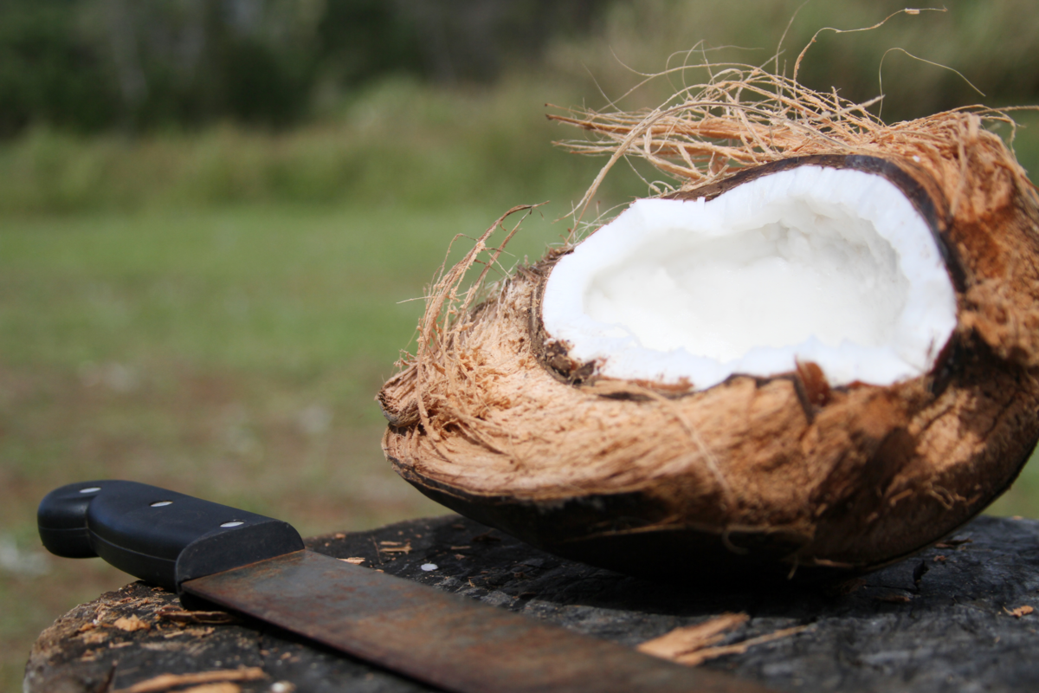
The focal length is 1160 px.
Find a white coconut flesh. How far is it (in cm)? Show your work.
Location: (759, 284)
Opposite edges: (545, 300), (946, 271)
Span in the image = sqrt((946 - 545)^2 + (300 - 271)^2) = 402 px
Physical span: about 11.2 cm
Distance from the camera = focal length * physical span / span in the image = 1160 * 11.2 / 402 = 32.3 cm
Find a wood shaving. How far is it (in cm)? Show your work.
Location: (703, 638)
Opposite edges: (637, 649), (805, 625)
Span in the image = sqrt((805 - 637)^2 + (649 - 625)^2) = 170 px
Physical span: about 4.0 cm
Distance from the camera = focal length * physical span / span in the image = 1160 * 4.0 / 170 = 27.3 cm
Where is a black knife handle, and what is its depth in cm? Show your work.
Location: (157, 531)
Opposite edges: (36, 516), (302, 547)
Span in the image = sqrt((302 - 36)^2 + (547 - 516)^2) = 268 px
Physical span: about 7.3 cm
Distance from the camera = focal length * physical span / span in the image = 1160 * 7.3 / 268 = 31.6 cm
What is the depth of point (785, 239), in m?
0.333
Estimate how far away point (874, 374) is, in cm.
26.8
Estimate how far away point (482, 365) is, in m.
0.337
